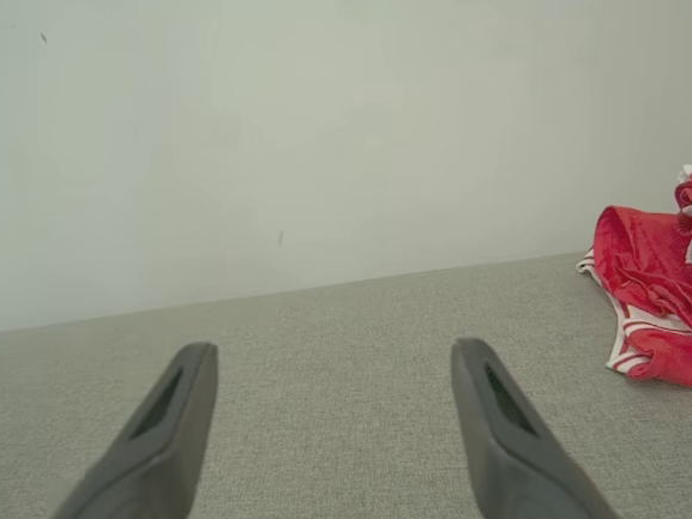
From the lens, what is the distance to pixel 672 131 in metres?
0.599

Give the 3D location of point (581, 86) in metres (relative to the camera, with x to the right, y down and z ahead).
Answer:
(0.228, -0.166, 0.594)

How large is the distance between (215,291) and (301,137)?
8.24 inches

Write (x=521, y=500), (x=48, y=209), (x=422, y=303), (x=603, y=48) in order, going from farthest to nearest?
1. (x=48, y=209)
2. (x=603, y=48)
3. (x=422, y=303)
4. (x=521, y=500)

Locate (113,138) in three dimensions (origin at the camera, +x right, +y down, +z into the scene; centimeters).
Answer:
(-24.8, -12.7, 64.9)

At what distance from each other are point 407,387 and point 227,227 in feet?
1.286

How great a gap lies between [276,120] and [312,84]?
0.051 m

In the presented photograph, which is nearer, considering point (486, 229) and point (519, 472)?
point (519, 472)

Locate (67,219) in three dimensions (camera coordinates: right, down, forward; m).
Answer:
(-0.319, -0.044, 0.686)

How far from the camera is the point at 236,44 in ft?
1.992

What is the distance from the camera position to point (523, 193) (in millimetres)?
633

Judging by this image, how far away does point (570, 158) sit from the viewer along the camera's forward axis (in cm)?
61.7

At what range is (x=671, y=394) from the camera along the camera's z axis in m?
0.296

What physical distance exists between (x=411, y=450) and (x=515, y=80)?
430 millimetres

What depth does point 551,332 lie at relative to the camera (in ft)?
1.211

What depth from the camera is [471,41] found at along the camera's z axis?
58.9cm

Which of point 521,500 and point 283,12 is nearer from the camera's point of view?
point 521,500

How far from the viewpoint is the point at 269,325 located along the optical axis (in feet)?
1.473

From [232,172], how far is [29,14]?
0.798ft

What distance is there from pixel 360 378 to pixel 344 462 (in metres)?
0.074

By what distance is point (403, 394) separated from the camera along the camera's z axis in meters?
0.331

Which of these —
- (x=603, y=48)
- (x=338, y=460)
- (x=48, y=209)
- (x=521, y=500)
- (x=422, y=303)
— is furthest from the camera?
(x=48, y=209)

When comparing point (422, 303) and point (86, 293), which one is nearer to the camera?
point (422, 303)
